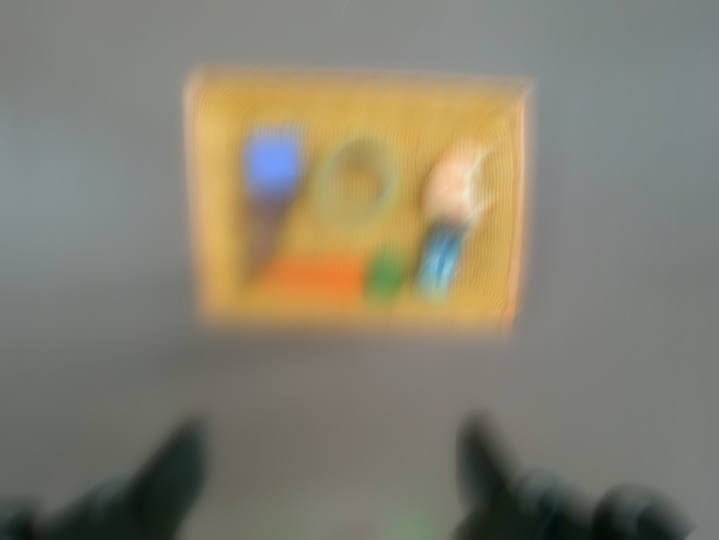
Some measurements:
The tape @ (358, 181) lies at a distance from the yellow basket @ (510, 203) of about 7.6 inches.
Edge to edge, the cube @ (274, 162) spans 2.4 inches.
